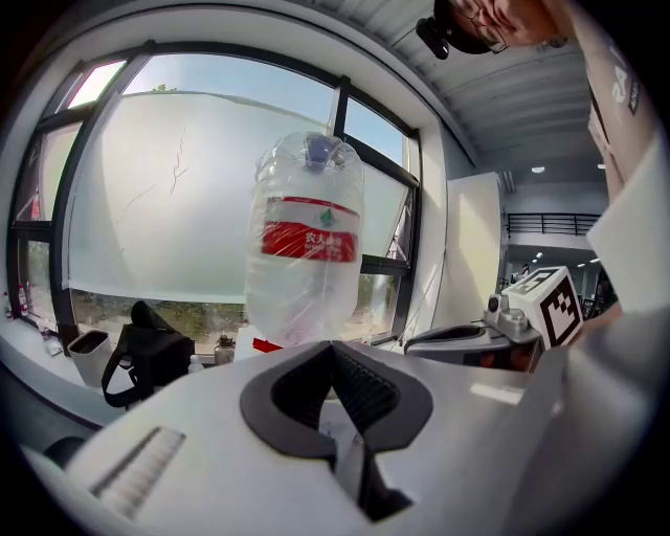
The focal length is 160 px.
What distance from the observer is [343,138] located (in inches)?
34.99

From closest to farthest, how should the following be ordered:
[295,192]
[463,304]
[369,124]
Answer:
[295,192]
[463,304]
[369,124]

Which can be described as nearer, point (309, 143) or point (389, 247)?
point (309, 143)

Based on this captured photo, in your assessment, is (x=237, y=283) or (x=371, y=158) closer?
(x=237, y=283)

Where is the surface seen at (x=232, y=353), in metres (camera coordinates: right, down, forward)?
(-0.511, 0.443, 0.671)

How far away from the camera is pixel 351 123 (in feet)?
3.295

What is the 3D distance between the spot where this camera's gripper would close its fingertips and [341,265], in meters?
0.183

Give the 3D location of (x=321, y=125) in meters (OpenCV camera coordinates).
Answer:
(-0.078, -1.002, 0.894)

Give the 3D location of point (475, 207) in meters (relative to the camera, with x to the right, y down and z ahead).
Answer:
(1.085, -0.450, 0.919)

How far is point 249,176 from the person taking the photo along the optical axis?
742 mm

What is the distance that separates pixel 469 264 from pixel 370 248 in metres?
0.778

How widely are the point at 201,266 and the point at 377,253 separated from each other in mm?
1225

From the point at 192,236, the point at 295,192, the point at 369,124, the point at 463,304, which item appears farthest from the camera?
the point at 369,124

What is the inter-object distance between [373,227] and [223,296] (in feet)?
3.704

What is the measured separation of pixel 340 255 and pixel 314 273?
57 mm

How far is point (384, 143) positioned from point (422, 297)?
1.459 m

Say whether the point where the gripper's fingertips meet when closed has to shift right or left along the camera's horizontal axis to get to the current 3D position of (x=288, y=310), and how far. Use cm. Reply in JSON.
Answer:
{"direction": "left", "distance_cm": 8.5}

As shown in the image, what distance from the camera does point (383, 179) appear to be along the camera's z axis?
119.7 centimetres

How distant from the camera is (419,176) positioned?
1332 mm

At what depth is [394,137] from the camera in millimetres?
1280

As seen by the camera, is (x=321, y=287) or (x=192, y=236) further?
(x=192, y=236)

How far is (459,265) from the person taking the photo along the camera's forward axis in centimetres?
103.1

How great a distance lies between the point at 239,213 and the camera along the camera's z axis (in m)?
0.746

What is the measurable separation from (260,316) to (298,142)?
332 mm

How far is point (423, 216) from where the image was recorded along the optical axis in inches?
52.45

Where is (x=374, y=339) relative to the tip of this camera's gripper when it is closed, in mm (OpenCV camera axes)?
(356, 591, 1190)

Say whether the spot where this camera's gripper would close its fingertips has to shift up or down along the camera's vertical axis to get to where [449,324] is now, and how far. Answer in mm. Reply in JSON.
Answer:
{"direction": "down", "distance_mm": 396}
